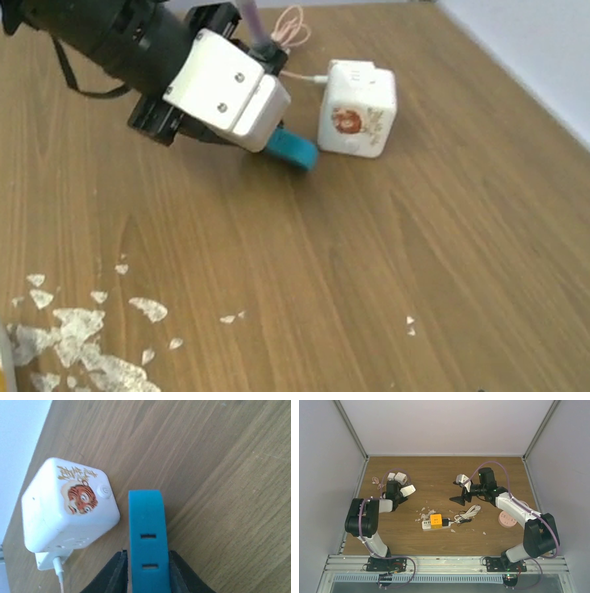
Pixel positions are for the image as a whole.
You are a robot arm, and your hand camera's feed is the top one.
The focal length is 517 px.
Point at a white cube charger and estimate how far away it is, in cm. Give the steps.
Position in the image: (358, 107)
Opposite edges: (355, 61), (355, 156)
Apparent size = 156 - 61 = 95 px
Actual size ~ 8.2 cm
Depth = focal length * actual size / apparent size = 517 * 8.2 / 95 = 44.6 cm
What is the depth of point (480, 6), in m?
0.627
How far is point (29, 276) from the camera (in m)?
0.355
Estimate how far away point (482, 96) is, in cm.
53.3
